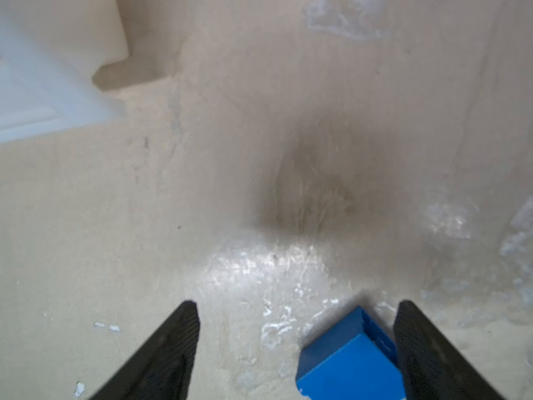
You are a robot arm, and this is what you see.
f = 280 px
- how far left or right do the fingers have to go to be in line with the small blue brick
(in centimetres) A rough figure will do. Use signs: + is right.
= 2
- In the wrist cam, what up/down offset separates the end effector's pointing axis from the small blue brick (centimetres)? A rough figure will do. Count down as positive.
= 4
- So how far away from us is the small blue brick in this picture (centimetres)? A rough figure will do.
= 12
